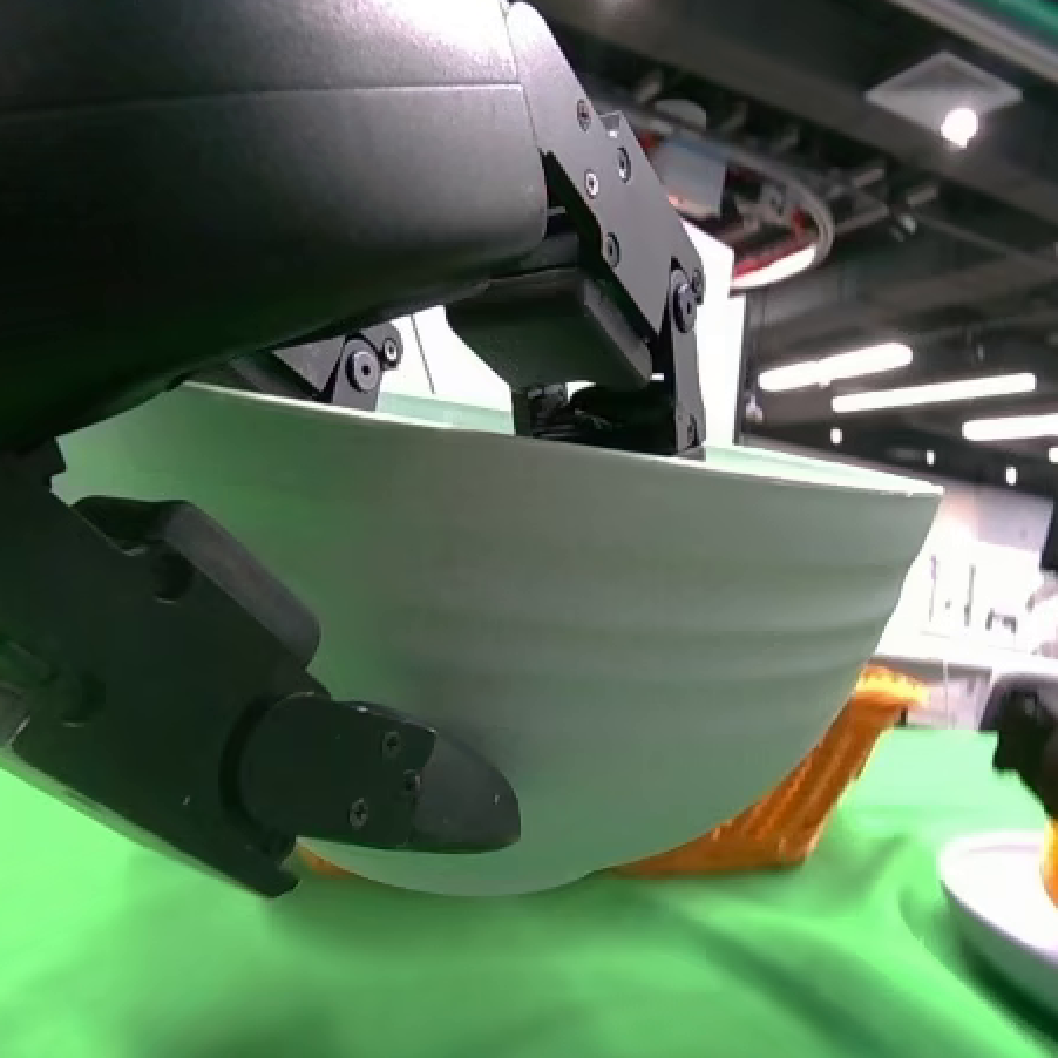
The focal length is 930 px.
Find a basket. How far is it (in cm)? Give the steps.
Pixel: (777, 831)
Endpoints: (696, 874), (924, 692)
Size in pixels = sqrt((924 - 696)^2 + (874 - 692)^2) = 292 px
Real size: about 12.0 cm
Depth = focal length * real size / size in pixels = 930 * 12.0 / 292 = 38.2 cm
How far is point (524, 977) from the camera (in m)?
0.27
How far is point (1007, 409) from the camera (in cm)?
517.4
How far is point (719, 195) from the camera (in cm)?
388.6
